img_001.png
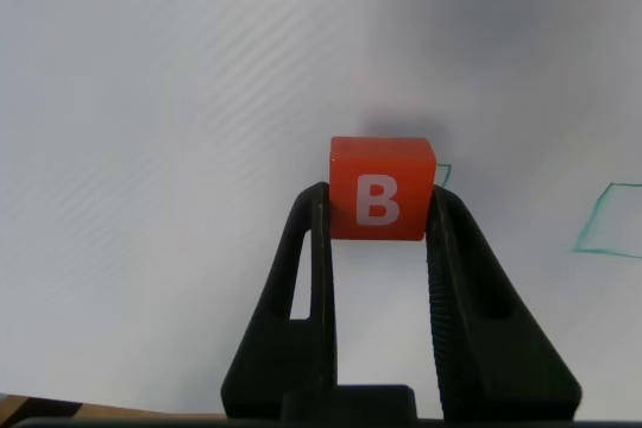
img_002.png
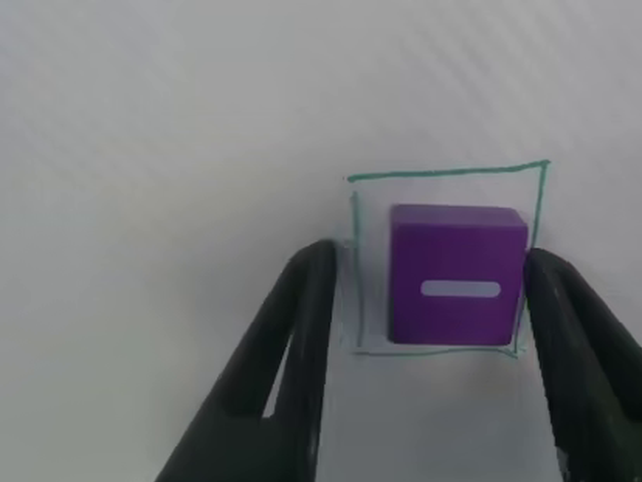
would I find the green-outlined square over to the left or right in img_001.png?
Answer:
right
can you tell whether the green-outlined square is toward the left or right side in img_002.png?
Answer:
right
